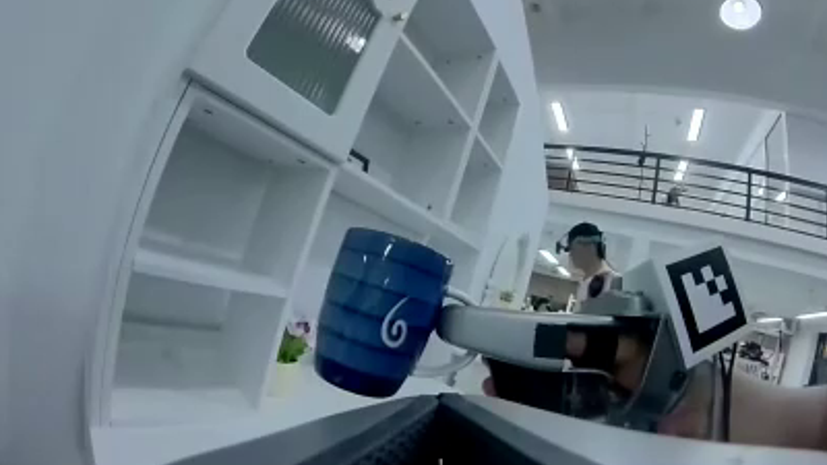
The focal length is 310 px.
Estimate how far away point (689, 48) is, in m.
3.60
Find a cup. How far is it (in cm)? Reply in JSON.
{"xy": [379, 313], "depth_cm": 17.3}
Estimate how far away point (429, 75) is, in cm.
72.3
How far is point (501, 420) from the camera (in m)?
0.09
